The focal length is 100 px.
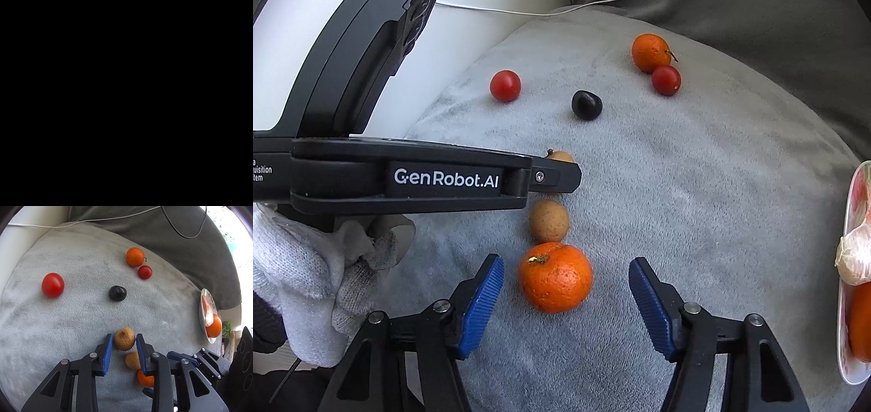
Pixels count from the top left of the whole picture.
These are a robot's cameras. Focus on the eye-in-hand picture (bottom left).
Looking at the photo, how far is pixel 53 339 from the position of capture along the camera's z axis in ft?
0.298

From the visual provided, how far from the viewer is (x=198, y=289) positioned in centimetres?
26.4

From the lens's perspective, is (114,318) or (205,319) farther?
(205,319)

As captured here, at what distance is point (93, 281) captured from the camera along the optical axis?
12.9 cm

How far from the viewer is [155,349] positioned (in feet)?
0.472

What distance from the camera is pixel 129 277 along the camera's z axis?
0.153 m

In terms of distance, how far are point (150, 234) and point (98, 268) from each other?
17.5 cm

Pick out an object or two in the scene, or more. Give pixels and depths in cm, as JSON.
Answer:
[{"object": "rough tan longan", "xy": [125, 339], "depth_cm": 10.9}]

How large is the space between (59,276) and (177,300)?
22.1 centimetres

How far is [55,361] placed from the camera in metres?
0.084

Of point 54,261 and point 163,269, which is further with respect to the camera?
point 163,269

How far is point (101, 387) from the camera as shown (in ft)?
0.316

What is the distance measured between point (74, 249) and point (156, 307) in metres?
0.177

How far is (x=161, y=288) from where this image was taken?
0.179 metres

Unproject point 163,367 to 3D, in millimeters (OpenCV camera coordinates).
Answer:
(29, 42, 61)

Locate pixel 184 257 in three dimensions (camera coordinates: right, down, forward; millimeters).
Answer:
(174, -157, 214)

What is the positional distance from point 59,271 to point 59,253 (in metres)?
0.040
